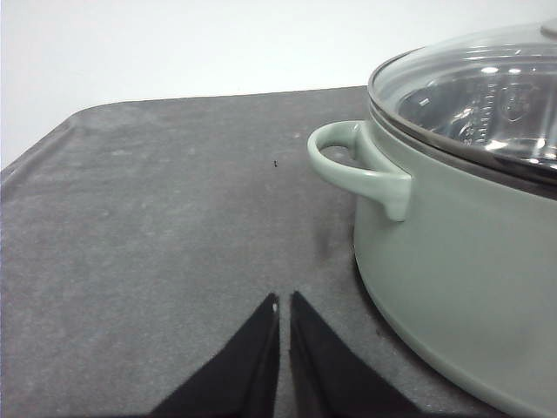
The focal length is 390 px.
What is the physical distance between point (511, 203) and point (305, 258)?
20.1cm

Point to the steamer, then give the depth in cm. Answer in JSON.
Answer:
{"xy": [461, 260], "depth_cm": 17.0}

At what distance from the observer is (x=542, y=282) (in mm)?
146

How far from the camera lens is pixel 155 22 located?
0.659 m

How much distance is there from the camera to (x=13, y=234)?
0.387m

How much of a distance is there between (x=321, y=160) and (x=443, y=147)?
58mm

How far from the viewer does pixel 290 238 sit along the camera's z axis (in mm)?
352

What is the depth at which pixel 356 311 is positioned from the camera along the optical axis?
27.6 cm

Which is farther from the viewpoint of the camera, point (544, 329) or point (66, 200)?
point (66, 200)

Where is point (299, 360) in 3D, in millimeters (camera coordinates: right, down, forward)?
(2, 37, 98)

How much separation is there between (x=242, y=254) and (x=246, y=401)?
0.878ft

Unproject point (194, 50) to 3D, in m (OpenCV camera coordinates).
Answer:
(-0.164, -0.271, 0.683)

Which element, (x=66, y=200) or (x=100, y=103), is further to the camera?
(x=100, y=103)

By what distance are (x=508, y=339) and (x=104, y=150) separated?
539mm

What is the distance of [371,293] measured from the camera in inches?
10.03

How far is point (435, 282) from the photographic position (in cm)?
18.7

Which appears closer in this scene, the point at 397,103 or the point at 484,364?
the point at 484,364

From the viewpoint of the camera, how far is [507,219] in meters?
0.146
